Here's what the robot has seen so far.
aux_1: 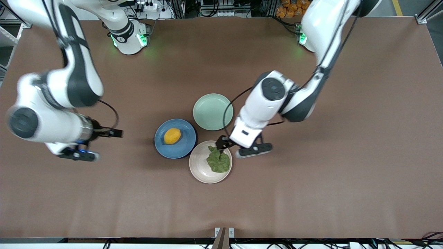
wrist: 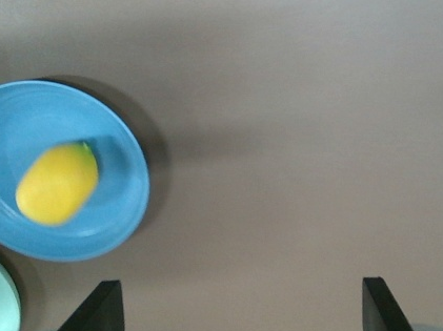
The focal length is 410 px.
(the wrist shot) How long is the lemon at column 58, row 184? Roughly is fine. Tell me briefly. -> The estimate for the length of the lemon at column 58, row 184 is 9 cm.
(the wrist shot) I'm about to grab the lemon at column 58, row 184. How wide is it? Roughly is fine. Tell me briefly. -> Width-wise, the lemon at column 58, row 184 comes in at 6 cm.
